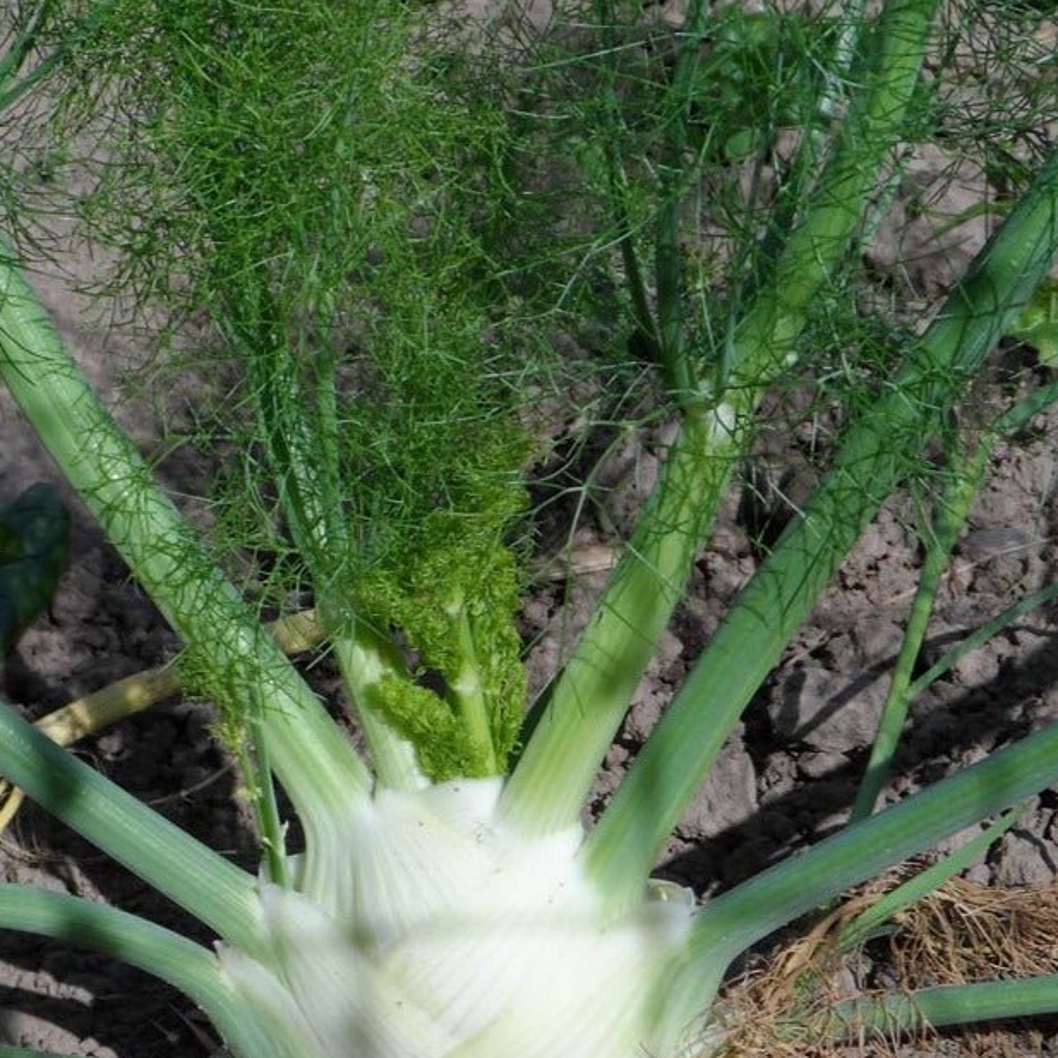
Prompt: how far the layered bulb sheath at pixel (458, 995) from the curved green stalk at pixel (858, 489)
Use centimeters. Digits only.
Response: 14.3

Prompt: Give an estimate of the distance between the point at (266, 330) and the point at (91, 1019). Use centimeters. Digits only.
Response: 18.9

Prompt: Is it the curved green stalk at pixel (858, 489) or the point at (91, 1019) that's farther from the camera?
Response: point at (91, 1019)

